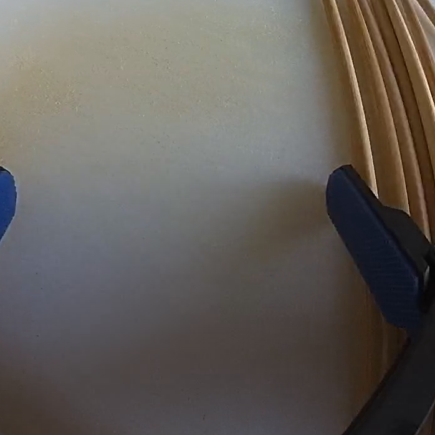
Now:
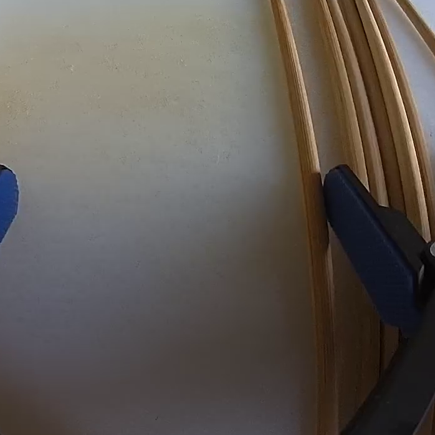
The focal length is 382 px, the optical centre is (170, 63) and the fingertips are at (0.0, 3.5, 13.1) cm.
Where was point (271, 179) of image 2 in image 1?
[314, 179]
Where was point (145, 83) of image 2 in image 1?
[194, 82]
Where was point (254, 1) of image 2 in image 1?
[306, 7]
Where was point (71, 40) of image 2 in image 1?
[117, 37]
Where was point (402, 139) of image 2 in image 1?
out of view
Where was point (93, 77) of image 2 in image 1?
[141, 74]
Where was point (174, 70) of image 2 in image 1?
[224, 71]
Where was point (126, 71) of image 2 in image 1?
[175, 70]
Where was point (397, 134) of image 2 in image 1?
[432, 144]
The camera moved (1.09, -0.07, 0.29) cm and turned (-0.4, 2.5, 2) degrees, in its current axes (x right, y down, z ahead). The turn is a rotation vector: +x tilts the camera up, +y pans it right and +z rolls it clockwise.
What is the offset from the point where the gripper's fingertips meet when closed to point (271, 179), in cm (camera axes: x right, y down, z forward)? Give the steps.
Match in image 1: (314, 179)
Lens distortion: too large to triangulate
Depth ≈ 11.7 cm
Right of the camera ≈ 3.3 cm
Down from the camera ≈ 3.7 cm
Offset = (right, down, depth) − fingertips = (3.3, 3.7, 11.7) − (0.0, 3.5, 13.1) = (3.3, 0.2, -1.4) cm
Between the fingers? maybe
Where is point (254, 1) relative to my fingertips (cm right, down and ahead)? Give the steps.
Match in image 1: (306, 7)
Lens distortion: too large to triangulate
Depth ≈ 16.6 cm
Right of the camera ≈ 3.8 cm
Down from the camera ≈ -2.8 cm
Offset = (right, down, depth) − fingertips = (3.8, -2.8, 16.6) − (0.0, 3.5, 13.1) = (3.8, -6.3, 3.5) cm
Between the fingers? no
